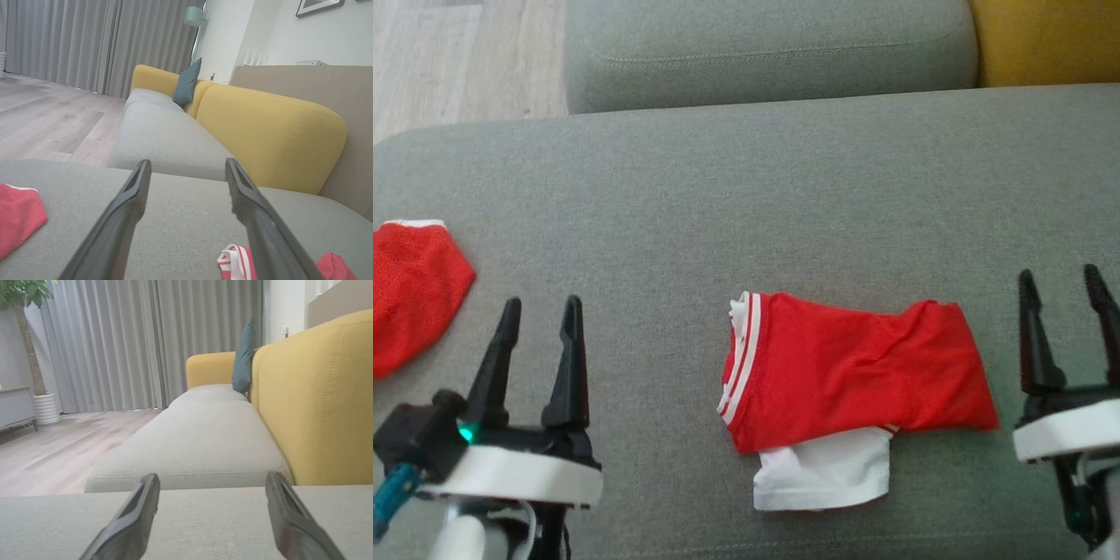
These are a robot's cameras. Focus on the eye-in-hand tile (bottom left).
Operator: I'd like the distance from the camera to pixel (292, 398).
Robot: 0.71 metres
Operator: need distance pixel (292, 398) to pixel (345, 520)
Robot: 0.44 metres
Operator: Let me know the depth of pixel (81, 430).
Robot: 3.00 metres
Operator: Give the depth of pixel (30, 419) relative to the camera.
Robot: 3.11 metres
